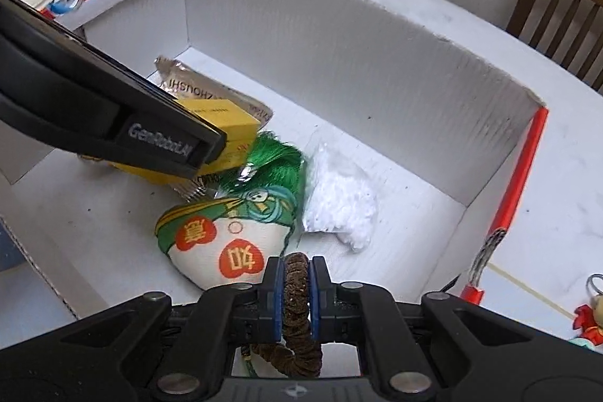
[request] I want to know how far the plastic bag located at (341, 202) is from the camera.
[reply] 22.7 cm
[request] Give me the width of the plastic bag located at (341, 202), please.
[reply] 4.8 cm
